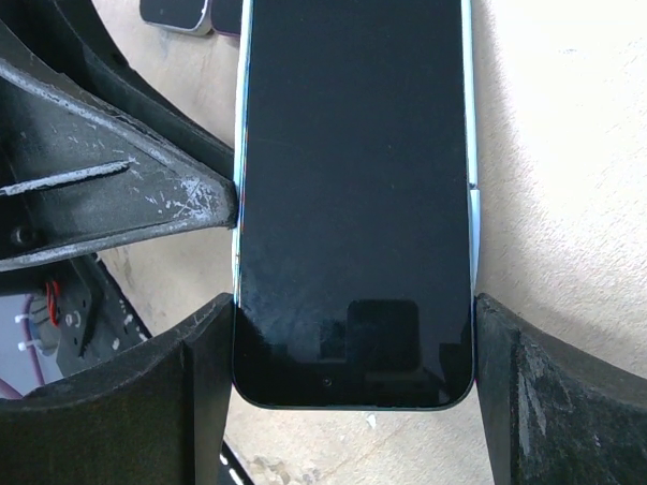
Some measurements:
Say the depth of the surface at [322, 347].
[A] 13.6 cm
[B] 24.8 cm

[A]

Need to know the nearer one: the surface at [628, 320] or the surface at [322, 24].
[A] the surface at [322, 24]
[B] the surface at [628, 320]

[B]

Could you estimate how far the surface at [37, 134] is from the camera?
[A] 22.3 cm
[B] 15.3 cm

[B]

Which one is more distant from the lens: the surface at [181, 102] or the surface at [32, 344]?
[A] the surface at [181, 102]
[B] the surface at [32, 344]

[B]

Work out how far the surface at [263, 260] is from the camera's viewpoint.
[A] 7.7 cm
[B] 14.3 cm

[B]

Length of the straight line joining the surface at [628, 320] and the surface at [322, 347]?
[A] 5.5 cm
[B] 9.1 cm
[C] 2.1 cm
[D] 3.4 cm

[B]

